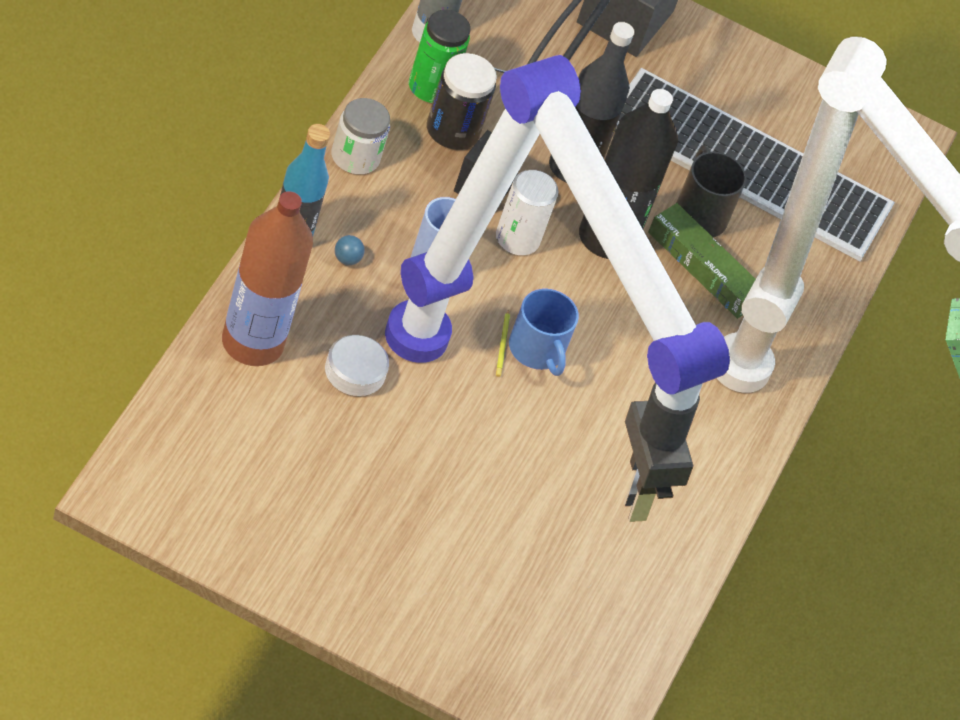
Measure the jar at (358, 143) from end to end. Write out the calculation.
Actual size ≈ 11.1 cm
Edges: (350, 172), (371, 99)
Size in pixels = sqrt((371 - 350)^2 + (172 - 99)^2) = 76 px
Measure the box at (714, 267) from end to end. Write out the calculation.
Actual size ≈ 18.0 cm
Edges: (658, 214), (745, 297)
Size in pixels = sqrt((745 - 658)^2 + (297 - 214)^2) = 120 px
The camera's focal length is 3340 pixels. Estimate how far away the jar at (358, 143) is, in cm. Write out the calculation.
Depth = focal length * actual size / size in pixels = 3340 * 11.1 / 76 = 487.8 cm
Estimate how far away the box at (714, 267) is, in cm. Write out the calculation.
Depth = focal length * actual size / size in pixels = 3340 * 18.0 / 120 = 501.0 cm
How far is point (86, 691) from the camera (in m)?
5.059
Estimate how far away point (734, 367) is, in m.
4.725
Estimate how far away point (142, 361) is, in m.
5.446
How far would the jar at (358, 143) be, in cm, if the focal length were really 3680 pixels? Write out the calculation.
Depth = focal length * actual size / size in pixels = 3680 * 11.1 / 76 = 537.5 cm
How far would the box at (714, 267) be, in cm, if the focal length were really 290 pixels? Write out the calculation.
Depth = focal length * actual size / size in pixels = 290 * 18.0 / 120 = 43.5 cm
